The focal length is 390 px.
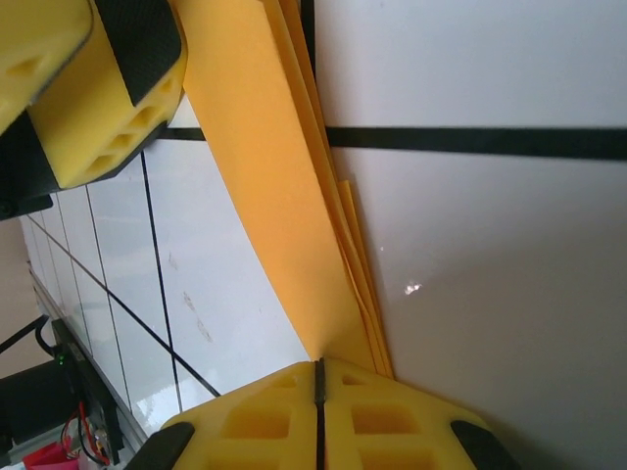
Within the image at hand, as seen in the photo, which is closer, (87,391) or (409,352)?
(409,352)

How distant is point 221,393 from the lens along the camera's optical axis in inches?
5.93

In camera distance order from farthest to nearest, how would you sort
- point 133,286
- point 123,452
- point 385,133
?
point 123,452
point 133,286
point 385,133

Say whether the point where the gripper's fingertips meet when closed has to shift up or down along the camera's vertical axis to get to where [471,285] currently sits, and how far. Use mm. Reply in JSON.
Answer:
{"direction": "up", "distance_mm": 27}

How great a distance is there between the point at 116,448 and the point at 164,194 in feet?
0.951

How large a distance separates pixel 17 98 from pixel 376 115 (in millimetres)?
66

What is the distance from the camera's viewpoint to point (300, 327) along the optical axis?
9.6 cm

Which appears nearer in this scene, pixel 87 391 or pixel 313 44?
pixel 313 44

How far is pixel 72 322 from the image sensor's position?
39.9cm

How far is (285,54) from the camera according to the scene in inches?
2.91

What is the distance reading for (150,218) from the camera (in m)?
0.165

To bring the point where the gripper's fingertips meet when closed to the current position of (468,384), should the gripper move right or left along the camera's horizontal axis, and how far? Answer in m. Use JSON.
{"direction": "right", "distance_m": 0.026}

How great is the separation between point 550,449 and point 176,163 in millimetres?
127

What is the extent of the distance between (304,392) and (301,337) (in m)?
0.024

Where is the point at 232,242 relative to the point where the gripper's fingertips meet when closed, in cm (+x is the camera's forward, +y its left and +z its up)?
(2.6, 2.7, 3.3)

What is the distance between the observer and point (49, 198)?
0.448ft

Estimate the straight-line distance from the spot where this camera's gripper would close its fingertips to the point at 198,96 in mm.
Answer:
80

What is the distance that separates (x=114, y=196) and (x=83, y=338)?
0.240 m

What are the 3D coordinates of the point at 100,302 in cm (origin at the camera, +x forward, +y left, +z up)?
(27.7, 15.3, -4.5)

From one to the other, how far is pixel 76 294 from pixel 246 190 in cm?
31.8

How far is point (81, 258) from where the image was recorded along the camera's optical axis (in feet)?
0.954

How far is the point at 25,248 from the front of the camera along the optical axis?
0.588 metres

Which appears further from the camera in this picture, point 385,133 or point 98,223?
point 98,223

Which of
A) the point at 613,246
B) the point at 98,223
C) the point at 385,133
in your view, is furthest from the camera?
the point at 98,223

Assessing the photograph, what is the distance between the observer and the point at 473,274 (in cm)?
6.3

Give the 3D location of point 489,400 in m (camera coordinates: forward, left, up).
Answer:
(0.066, -0.030, -0.028)

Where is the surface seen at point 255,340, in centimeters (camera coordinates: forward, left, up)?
(12.2, 1.8, -3.2)
